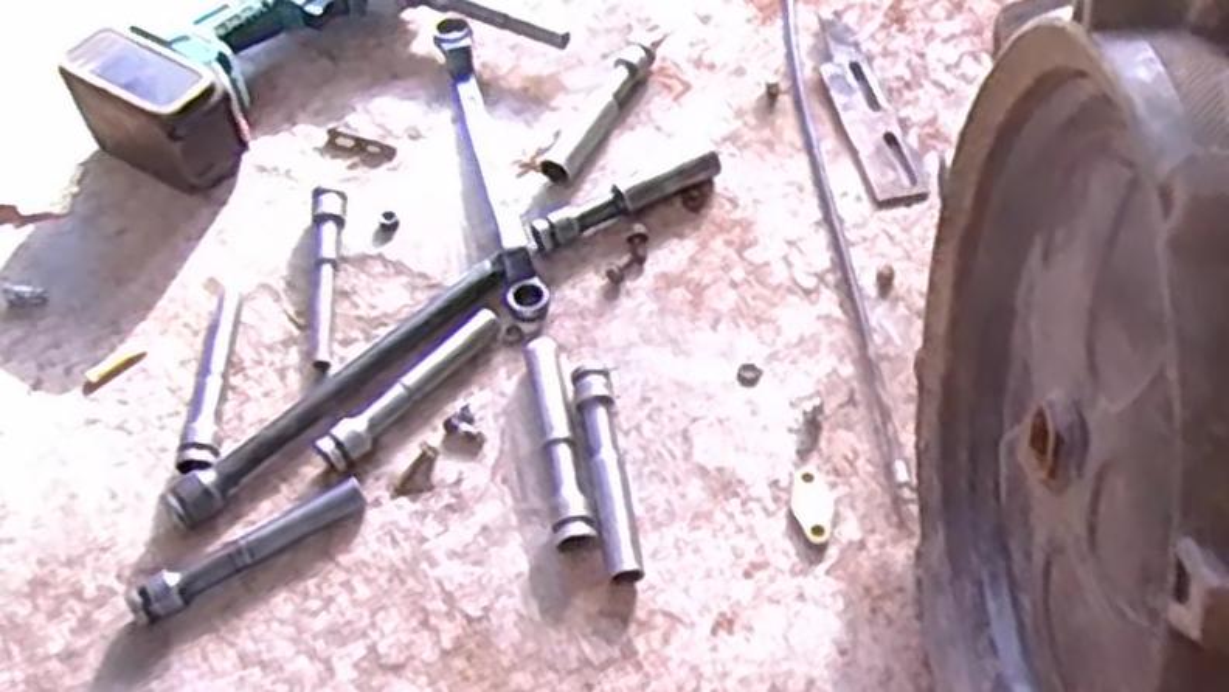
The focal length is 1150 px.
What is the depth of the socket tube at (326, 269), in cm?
71.0
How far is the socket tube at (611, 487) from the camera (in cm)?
62.4
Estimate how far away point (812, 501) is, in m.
0.61
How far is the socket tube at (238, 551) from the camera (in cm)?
60.4
